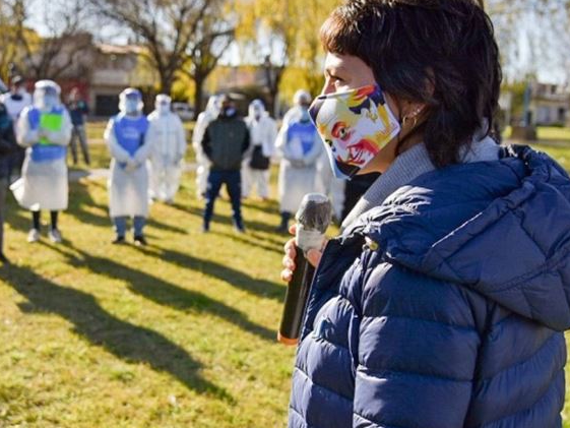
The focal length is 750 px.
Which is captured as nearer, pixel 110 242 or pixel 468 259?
pixel 468 259

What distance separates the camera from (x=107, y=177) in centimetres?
1618

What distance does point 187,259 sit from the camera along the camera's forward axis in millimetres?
9016

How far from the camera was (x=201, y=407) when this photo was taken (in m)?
4.70

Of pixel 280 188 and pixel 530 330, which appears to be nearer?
pixel 530 330

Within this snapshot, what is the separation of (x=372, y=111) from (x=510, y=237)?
1.24ft

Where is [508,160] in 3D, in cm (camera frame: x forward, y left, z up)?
(153, -44, 11)

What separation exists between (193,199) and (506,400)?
41.3 feet

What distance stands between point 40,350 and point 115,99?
5448 cm

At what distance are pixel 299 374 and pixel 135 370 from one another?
3.89 m

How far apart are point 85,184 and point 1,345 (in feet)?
31.7

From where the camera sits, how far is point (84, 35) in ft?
118

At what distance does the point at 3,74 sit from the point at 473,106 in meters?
36.7

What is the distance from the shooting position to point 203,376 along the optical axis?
5.24 metres

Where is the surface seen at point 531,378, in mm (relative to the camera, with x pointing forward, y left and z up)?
(1515, -485, -325)

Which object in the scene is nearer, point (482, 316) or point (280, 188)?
point (482, 316)

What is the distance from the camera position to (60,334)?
234 inches

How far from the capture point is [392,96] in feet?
4.97

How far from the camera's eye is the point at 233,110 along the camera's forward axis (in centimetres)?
1045

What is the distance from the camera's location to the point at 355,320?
1.43m

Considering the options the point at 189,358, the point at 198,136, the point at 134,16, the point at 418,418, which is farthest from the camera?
the point at 134,16

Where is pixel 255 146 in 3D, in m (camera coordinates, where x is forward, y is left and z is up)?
(13.53, 0.54, 1.20)

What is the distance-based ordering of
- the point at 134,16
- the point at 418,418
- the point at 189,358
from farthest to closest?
1. the point at 134,16
2. the point at 189,358
3. the point at 418,418
